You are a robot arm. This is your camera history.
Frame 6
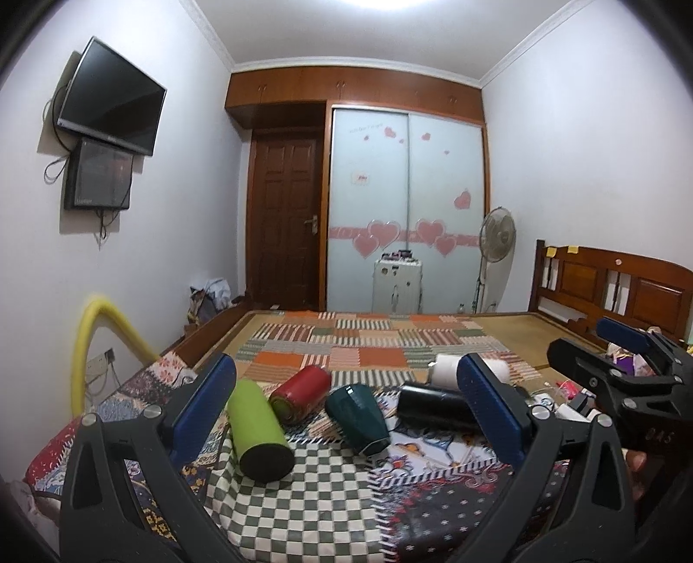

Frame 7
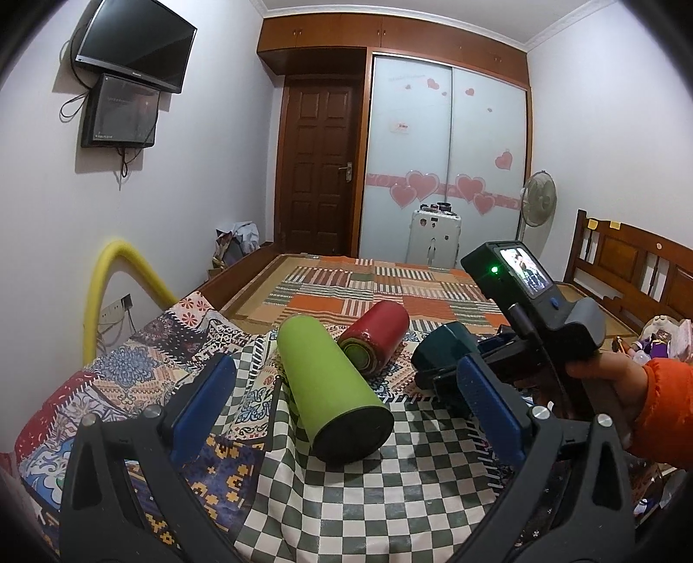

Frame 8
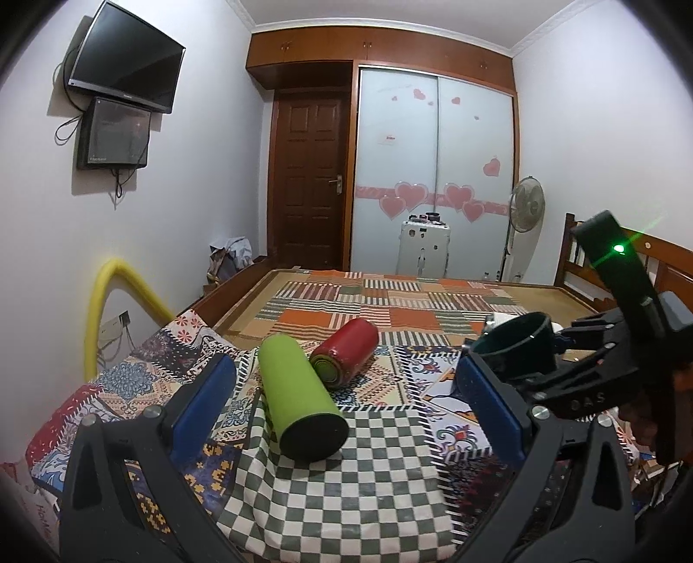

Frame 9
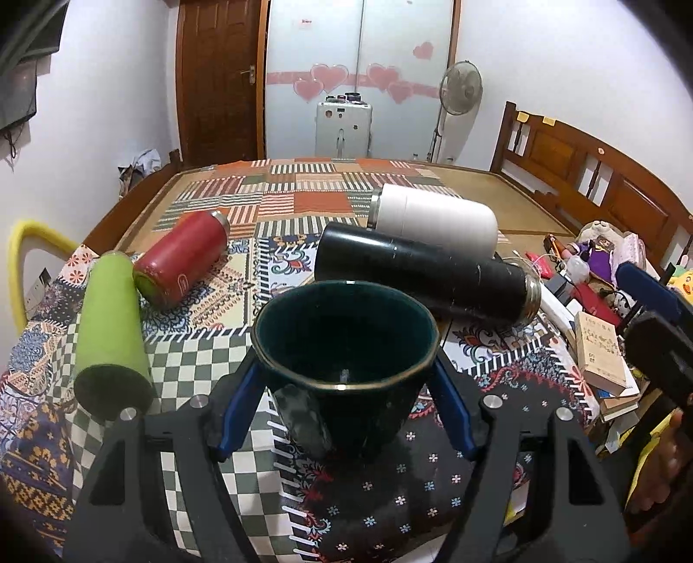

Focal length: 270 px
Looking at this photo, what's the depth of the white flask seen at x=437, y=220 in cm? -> around 25 centimeters
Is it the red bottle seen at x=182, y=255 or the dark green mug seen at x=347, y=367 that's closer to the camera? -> the dark green mug
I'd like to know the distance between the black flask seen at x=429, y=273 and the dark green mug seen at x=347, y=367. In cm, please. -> around 11 centimeters
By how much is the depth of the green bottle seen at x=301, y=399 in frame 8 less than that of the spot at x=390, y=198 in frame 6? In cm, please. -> 203 centimeters
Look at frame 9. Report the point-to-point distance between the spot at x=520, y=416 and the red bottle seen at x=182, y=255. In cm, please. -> around 27 centimeters
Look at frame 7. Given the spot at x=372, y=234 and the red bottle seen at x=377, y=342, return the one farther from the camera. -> the spot at x=372, y=234
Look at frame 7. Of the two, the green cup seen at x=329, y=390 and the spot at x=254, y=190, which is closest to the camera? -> the green cup seen at x=329, y=390
